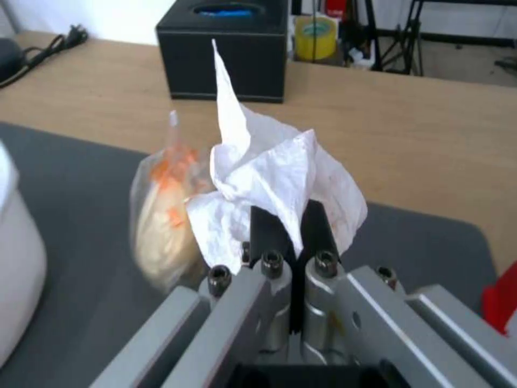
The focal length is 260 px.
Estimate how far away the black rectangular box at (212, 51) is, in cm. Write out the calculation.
Real size ≈ 20.2 cm
Edge pixels: (161, 51), (285, 51)
Size in pixels = 285 − 161 = 124 px
Depth = focal length × real size / size in pixels = 260 × 20.2 / 124 = 42.4 cm
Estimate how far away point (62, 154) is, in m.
0.40
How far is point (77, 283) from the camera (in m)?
0.28
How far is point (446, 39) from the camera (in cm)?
242.6
